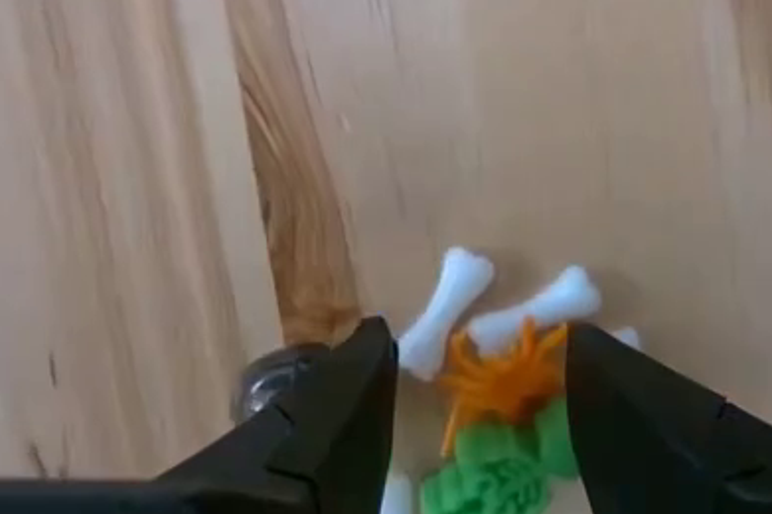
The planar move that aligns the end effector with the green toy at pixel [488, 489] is 0.0 in right and 1.0 in down.
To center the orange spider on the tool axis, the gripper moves 0.1 in right and 0.4 in down.
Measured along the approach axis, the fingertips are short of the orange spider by 0.2 in.
